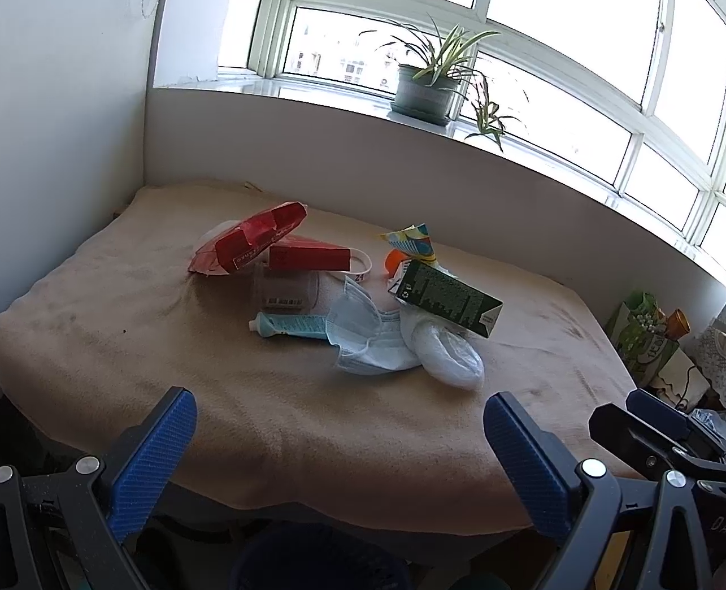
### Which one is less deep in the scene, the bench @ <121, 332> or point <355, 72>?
the bench @ <121, 332>

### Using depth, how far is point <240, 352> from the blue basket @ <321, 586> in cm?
48.6 centimeters

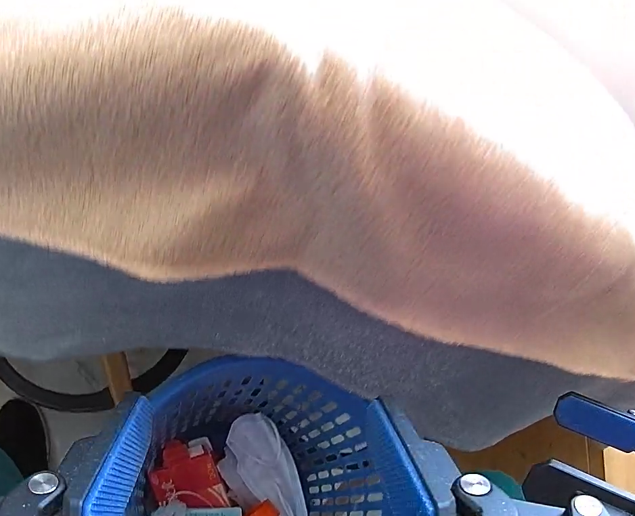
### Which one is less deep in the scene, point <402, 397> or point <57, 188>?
point <57, 188>

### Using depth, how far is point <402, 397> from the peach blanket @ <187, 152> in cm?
23.5 centimeters

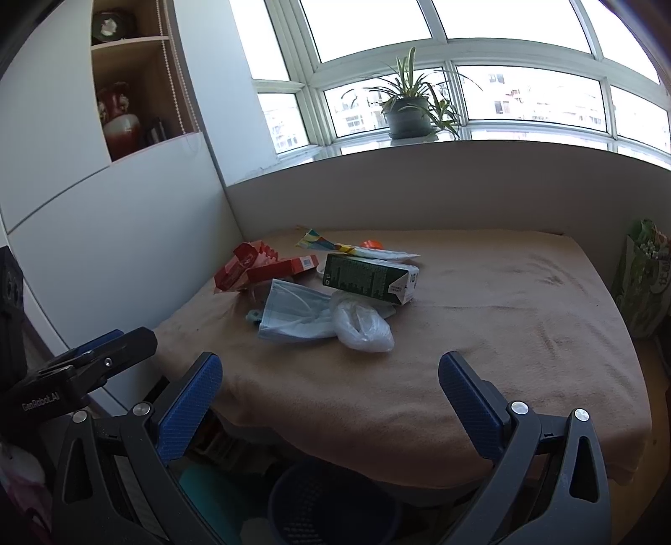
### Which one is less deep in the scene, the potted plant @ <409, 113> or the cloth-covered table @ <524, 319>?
the cloth-covered table

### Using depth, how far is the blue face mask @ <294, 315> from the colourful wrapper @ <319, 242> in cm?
9.9 centimeters

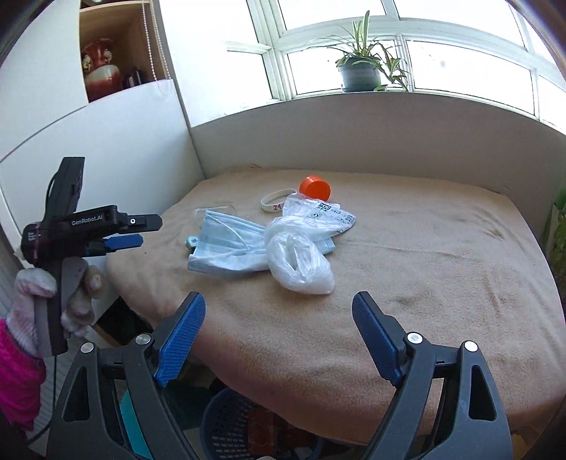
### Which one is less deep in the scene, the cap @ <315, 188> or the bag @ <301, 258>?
the bag

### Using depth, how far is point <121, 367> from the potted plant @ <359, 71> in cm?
73.8 centimeters

